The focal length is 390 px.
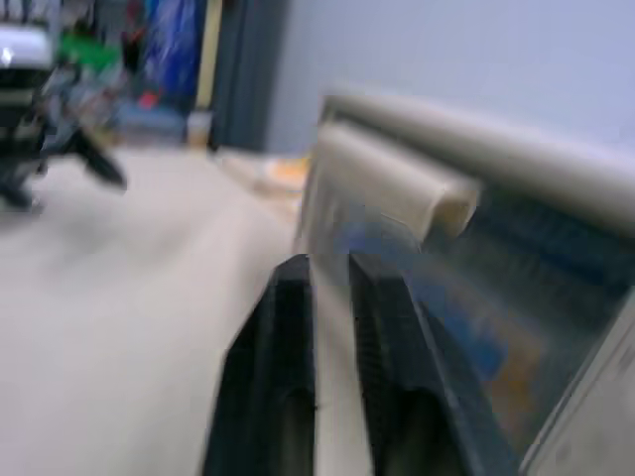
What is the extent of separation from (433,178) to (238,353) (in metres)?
0.130

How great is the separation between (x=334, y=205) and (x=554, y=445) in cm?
21.3

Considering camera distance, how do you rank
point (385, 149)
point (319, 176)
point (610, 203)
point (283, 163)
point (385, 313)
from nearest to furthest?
point (385, 313) → point (610, 203) → point (385, 149) → point (319, 176) → point (283, 163)

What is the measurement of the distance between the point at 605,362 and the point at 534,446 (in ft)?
0.169

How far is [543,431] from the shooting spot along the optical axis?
0.159m

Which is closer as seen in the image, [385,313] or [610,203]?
[385,313]

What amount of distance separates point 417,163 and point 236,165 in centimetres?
60.2

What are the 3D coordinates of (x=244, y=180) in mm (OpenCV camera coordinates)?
(-116, -96, 672)

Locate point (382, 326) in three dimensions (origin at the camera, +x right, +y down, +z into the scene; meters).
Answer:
(0.012, 0.015, 0.065)

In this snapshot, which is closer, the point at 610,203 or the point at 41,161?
the point at 610,203

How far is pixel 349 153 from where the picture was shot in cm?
21.6

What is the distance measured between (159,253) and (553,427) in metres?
0.349

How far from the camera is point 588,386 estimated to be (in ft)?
0.467

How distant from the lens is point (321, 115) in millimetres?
327

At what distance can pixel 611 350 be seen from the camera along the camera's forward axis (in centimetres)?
13.5

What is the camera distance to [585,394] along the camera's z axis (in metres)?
0.144

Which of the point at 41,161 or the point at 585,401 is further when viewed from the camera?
the point at 41,161

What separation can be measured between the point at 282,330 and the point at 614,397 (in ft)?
0.448

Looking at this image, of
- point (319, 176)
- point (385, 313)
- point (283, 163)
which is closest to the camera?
point (385, 313)

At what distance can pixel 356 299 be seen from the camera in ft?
0.262

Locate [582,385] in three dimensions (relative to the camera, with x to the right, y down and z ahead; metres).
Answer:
(0.101, 0.056, 0.145)

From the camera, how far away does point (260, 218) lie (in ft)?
1.714

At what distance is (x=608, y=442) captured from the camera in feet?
0.443
